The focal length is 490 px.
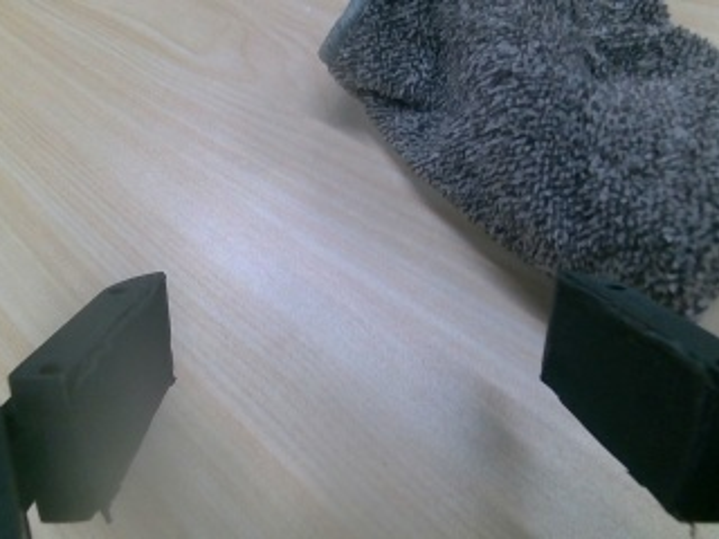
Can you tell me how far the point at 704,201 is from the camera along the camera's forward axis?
0.386ft

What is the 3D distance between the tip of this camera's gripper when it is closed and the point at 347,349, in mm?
33

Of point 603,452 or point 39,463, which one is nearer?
point 39,463

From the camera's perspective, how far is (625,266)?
0.119 meters

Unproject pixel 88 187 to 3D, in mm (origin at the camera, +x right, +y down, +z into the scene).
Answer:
(-102, -31, 174)

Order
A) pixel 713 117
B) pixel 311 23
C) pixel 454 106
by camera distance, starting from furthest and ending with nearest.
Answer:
1. pixel 311 23
2. pixel 454 106
3. pixel 713 117

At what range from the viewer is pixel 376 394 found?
0.135 metres

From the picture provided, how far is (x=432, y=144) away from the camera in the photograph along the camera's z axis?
0.512ft

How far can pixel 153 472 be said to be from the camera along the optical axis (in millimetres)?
127

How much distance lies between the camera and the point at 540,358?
0.455 ft

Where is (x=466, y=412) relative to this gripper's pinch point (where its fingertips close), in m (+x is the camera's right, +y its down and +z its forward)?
(0.030, 0.031, 0.020)

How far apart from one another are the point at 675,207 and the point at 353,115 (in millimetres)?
108

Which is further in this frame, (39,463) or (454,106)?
(454,106)

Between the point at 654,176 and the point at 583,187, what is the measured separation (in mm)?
15

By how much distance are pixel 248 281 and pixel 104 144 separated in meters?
0.089

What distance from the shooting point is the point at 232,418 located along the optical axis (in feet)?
0.438

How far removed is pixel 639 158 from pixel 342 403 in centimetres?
9.6

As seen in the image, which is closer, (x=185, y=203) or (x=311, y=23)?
(x=185, y=203)

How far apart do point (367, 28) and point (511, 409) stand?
0.121 metres

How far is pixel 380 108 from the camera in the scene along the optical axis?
167 millimetres

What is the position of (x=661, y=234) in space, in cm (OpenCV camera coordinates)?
(6.8, -0.8, 11.6)

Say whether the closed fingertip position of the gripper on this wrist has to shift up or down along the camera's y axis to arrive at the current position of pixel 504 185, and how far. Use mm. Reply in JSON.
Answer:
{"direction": "up", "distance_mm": 29}

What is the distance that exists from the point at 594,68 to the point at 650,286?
0.231 ft

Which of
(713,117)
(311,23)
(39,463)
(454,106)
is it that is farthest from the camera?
(311,23)

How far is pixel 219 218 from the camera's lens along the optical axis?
0.165 metres

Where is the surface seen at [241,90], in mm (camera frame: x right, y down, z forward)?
(-48, -72, 193)

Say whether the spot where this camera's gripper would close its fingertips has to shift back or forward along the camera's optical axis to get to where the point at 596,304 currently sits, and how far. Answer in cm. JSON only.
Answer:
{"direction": "back", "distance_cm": 3.0}
